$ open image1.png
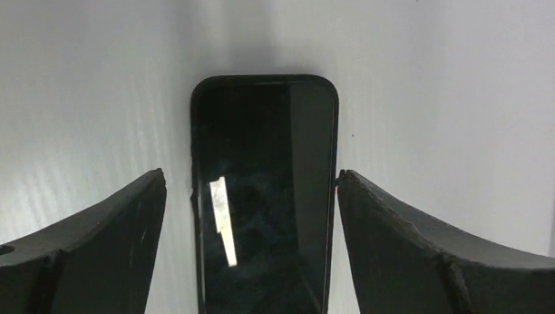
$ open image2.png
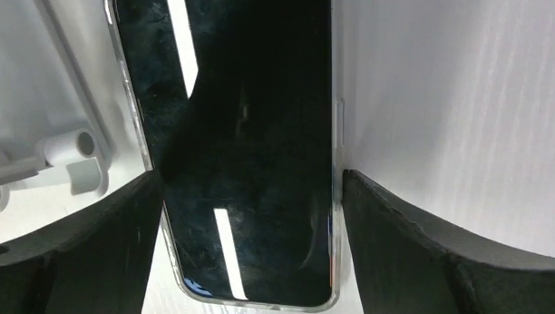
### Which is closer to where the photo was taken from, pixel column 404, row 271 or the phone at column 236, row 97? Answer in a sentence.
In the depth comparison of pixel column 404, row 271 and the phone at column 236, row 97, the closer one is pixel column 404, row 271.

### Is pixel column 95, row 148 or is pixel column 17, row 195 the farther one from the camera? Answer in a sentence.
When pixel column 95, row 148 and pixel column 17, row 195 are compared by camera distance, the farther is pixel column 17, row 195.

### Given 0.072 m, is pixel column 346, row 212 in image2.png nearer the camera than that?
No.

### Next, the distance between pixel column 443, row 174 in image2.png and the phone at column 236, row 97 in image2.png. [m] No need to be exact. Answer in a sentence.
As the crow flies, pixel column 443, row 174 in image2.png to the phone at column 236, row 97 in image2.png is 0.08 m.

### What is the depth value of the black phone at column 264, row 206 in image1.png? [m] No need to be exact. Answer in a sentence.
The black phone at column 264, row 206 in image1.png lies at roughly 0.21 m from the camera.

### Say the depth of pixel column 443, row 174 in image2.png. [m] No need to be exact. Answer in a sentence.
Pixel column 443, row 174 in image2.png appears at a camera distance of 0.15 m.

